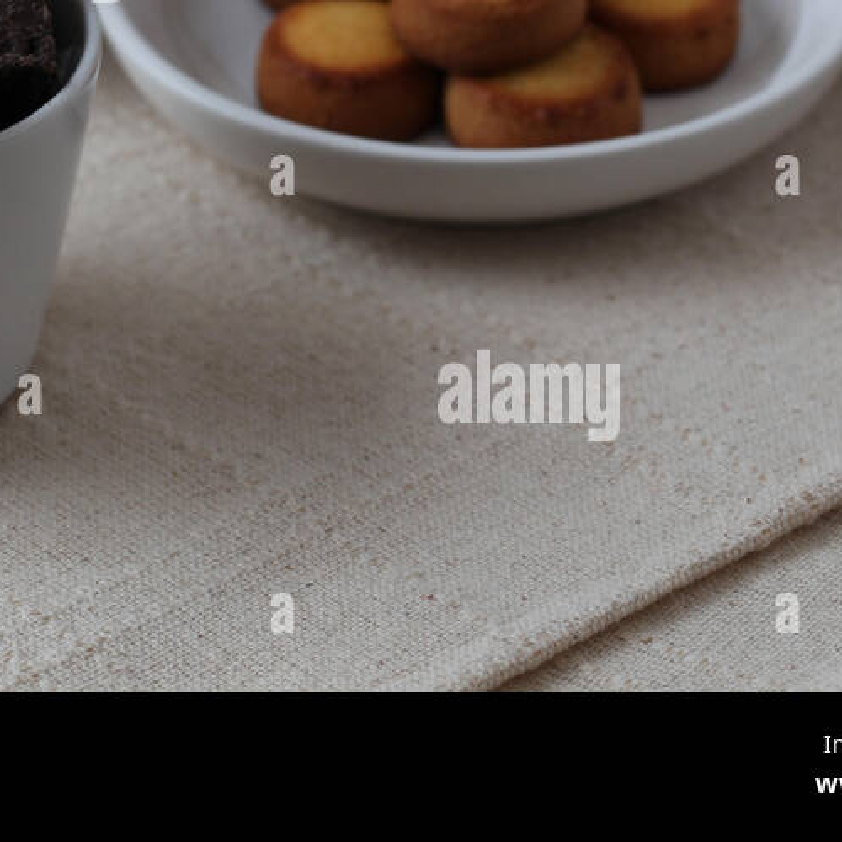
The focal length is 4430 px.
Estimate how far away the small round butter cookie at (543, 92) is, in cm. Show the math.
Edges: (442, 109), (638, 75)
Physical span ≈ 2.7 cm
Span in pixels = √((638 − 442)² + (109 − 75)²) = 199 px
Depth = focal length × physical span / span in pixels = 4430 × 2.7 / 199 = 60.1 cm
